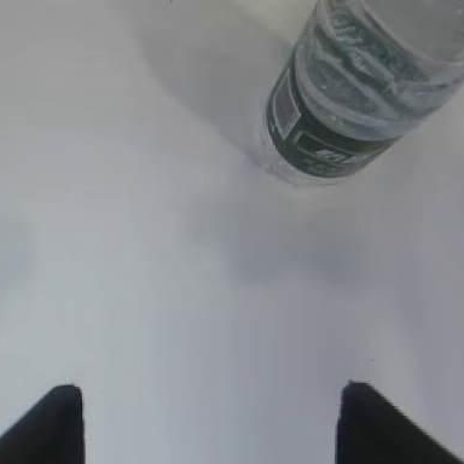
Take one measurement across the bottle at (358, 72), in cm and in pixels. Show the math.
True size ≈ 5.4 cm
Edge pixels: (297, 41), (433, 111)
Size in the image = √((433 − 297)² + (111 − 41)²) = 153 px
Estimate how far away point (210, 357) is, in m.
0.283
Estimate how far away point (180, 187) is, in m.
0.291
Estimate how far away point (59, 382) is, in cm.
27.5
